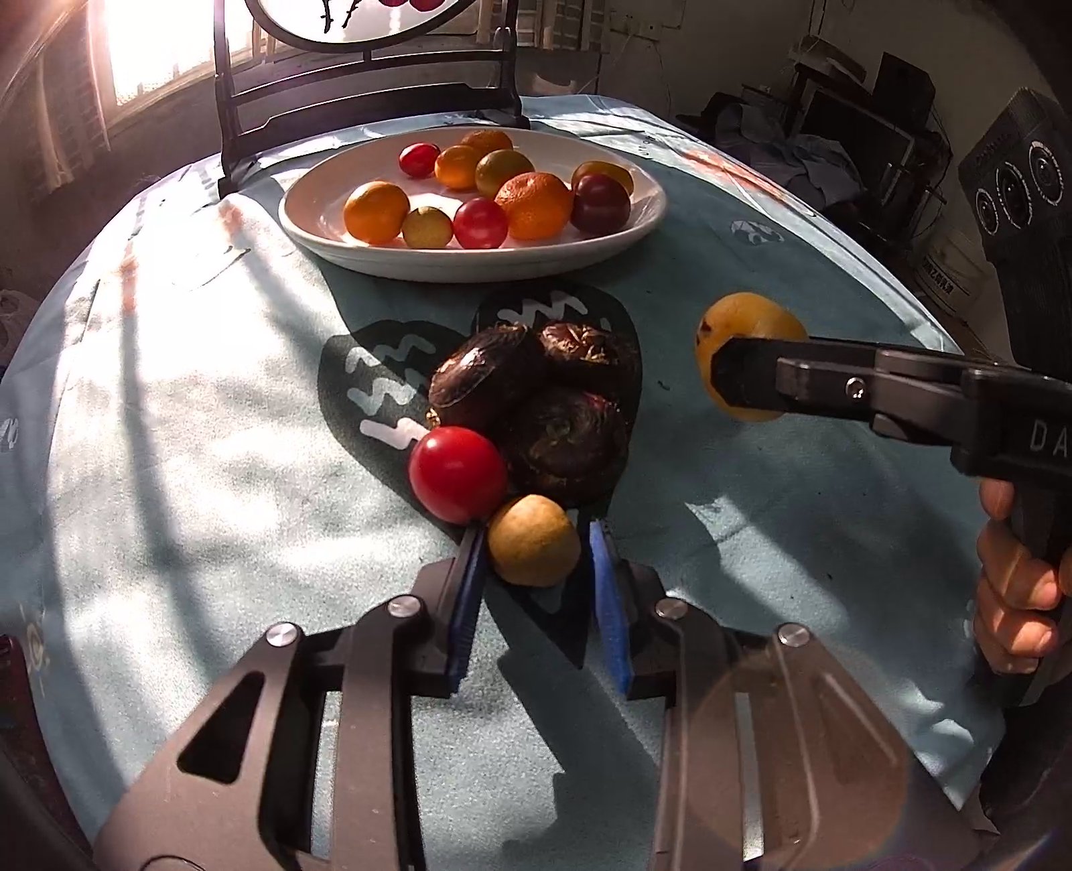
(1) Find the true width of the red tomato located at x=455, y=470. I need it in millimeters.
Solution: 28 mm, roughly.
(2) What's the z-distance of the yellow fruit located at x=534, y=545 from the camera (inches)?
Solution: Close to 4.2 in.
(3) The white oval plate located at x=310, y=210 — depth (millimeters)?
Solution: Roughly 215 mm.
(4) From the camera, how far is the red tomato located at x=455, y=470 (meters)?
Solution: Roughly 0.117 m from the viewpoint.
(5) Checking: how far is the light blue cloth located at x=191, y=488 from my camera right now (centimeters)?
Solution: The camera is 12.0 cm from the light blue cloth located at x=191, y=488.
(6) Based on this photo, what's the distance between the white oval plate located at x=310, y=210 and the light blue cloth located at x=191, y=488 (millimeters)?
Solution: About 192 mm, straight-line.
